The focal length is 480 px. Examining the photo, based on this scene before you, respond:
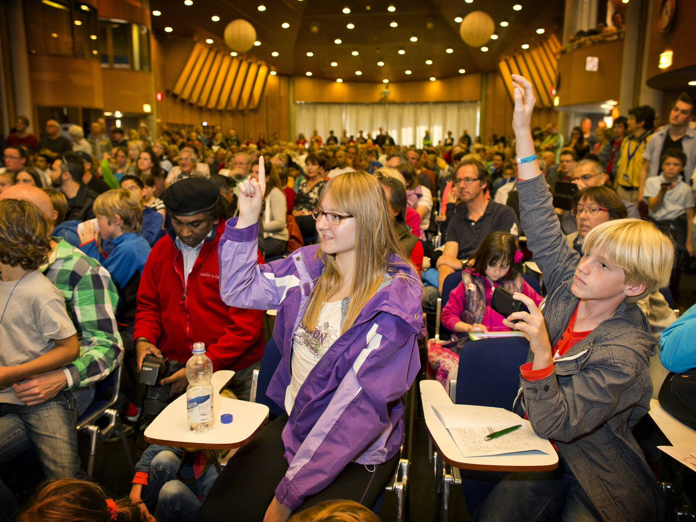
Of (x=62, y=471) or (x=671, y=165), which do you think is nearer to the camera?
(x=62, y=471)

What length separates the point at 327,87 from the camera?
89.2 ft

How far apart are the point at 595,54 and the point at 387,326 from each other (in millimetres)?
11701

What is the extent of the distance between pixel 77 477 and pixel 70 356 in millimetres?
491

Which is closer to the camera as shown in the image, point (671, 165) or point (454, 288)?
point (454, 288)

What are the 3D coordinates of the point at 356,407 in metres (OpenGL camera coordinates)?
(0.03, -0.45, -1.48)

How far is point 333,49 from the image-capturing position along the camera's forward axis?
20.2 metres

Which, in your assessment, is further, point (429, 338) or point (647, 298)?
point (429, 338)

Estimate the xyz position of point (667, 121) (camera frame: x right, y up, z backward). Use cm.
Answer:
(626, 273, -942)

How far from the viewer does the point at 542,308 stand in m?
1.83

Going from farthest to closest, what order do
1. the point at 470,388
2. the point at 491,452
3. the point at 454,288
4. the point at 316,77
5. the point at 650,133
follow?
the point at 316,77
the point at 650,133
the point at 454,288
the point at 470,388
the point at 491,452

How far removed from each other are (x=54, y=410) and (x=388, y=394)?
1.45 meters

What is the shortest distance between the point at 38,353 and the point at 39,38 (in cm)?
1240

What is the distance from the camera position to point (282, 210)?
479 centimetres

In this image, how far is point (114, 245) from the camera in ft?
10.5

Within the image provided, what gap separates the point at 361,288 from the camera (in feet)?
5.50

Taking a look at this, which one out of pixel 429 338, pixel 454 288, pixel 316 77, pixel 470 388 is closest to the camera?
pixel 470 388

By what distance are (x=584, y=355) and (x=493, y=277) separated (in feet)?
4.23

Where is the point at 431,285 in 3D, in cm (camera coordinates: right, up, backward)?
(67, -20, -386)

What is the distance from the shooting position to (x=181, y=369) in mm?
2245

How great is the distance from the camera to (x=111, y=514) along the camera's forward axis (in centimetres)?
121

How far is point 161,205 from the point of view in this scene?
4630mm

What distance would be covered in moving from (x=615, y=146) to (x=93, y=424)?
23.4 ft
